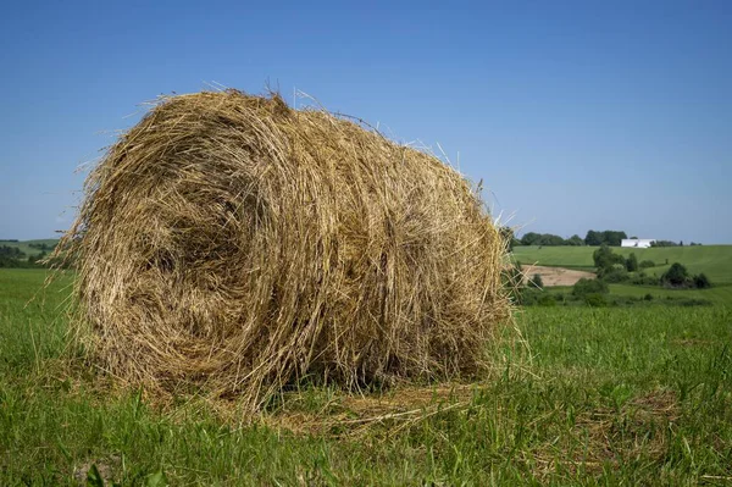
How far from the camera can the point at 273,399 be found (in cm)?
542

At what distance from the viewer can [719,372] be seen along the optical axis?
5.96 metres

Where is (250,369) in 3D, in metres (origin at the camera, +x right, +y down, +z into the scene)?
(-0.84, 0.91, 5.36)

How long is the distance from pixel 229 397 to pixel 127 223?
1.79 meters

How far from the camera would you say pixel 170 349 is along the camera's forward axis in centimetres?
582

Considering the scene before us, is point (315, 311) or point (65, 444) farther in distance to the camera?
point (315, 311)

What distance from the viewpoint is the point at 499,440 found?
418 cm

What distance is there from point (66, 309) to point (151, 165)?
1.58 meters

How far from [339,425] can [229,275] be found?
5.36 ft

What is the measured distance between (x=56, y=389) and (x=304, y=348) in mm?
2169

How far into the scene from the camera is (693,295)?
83.7ft

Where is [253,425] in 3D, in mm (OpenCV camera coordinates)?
(-712, 1147, 4660)

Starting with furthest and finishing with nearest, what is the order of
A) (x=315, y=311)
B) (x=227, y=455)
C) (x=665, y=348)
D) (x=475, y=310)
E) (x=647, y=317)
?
(x=647, y=317) > (x=665, y=348) > (x=475, y=310) > (x=315, y=311) > (x=227, y=455)

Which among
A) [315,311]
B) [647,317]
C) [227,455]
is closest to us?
[227,455]

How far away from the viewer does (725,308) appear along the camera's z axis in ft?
46.2

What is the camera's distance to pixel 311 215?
17.0 ft

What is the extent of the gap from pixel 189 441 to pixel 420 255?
224cm

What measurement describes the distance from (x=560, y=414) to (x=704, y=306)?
12991mm

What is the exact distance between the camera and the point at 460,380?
614 centimetres

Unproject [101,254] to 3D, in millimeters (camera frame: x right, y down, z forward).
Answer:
(-2252, 94, 6297)

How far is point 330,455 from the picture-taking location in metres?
4.03

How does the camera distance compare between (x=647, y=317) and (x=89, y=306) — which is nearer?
(x=89, y=306)

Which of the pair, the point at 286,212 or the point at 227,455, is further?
the point at 286,212
